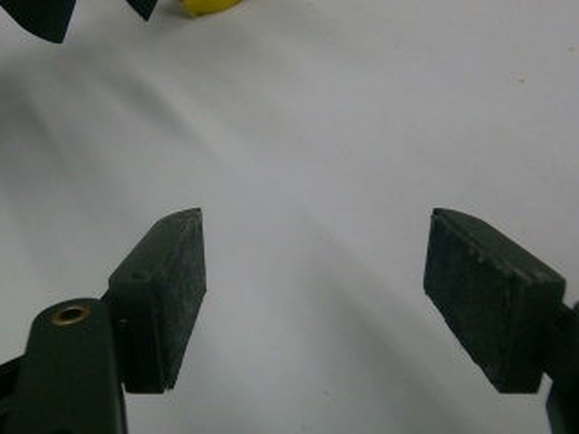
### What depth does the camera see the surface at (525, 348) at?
about 7.0 centimeters

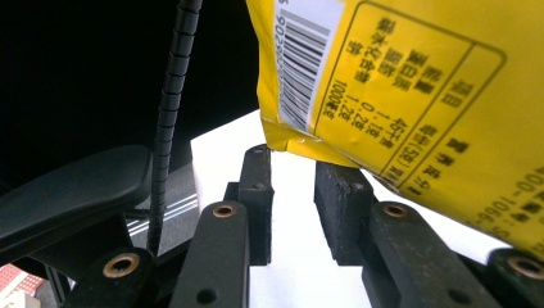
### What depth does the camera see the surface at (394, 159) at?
about 6.6 centimeters

